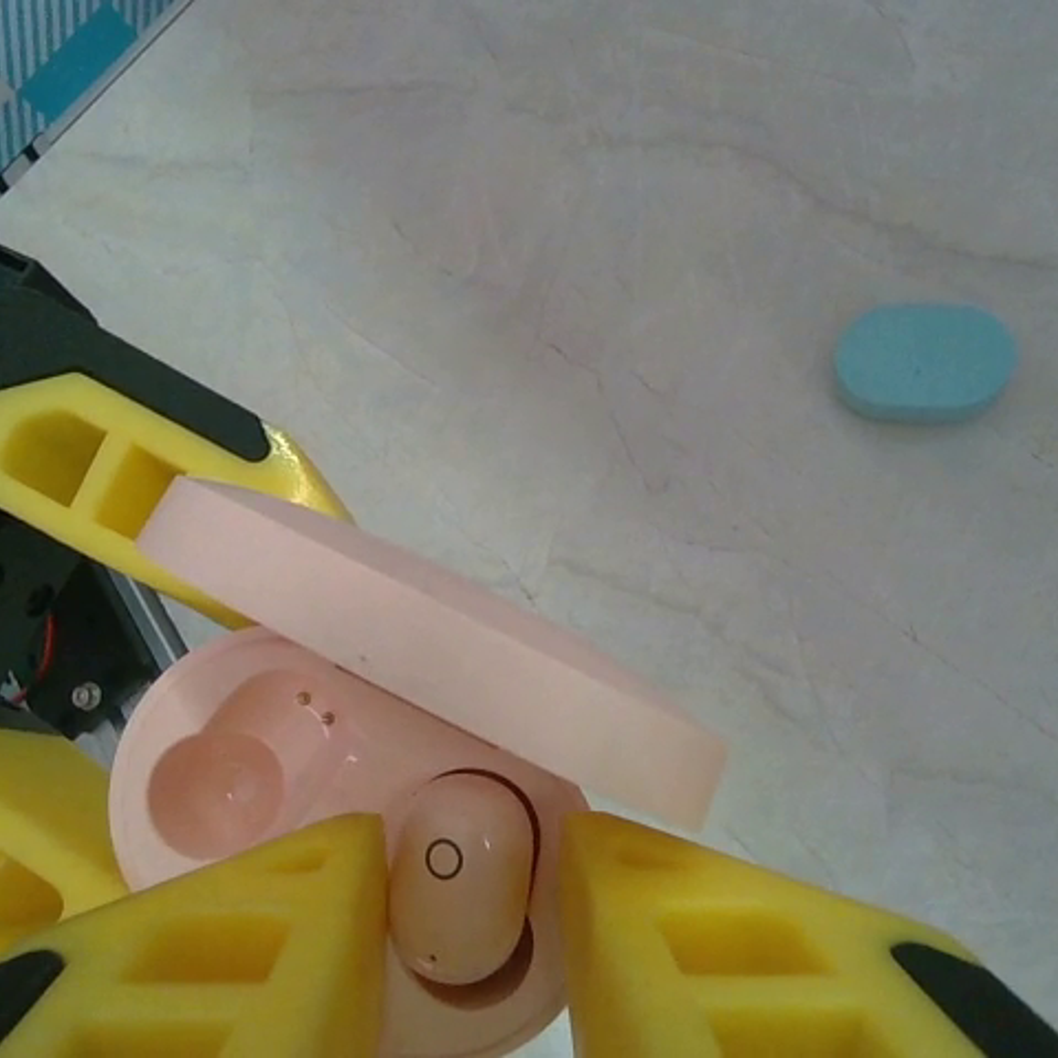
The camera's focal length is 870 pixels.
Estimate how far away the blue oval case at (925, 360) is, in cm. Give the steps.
Physical size ≈ 4.4 cm
Edges: (925, 305), (925, 424)
Size in the image = 424 - 305 = 119 px
Depth = focal length * physical size / size in the image = 870 * 4.4 / 119 = 32.2 cm
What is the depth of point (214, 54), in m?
0.508
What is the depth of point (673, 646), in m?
0.347
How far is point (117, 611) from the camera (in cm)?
43.7
